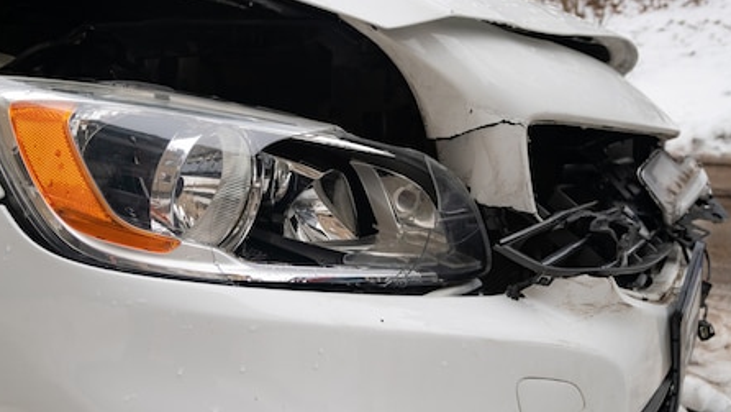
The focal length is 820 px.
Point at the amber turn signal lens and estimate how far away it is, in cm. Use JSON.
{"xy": [71, 178], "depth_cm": 87.0}
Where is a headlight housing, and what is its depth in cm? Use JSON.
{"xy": [223, 189], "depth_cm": 91.1}
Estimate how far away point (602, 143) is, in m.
1.46
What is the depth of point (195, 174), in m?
0.90
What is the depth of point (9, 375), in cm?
82.7
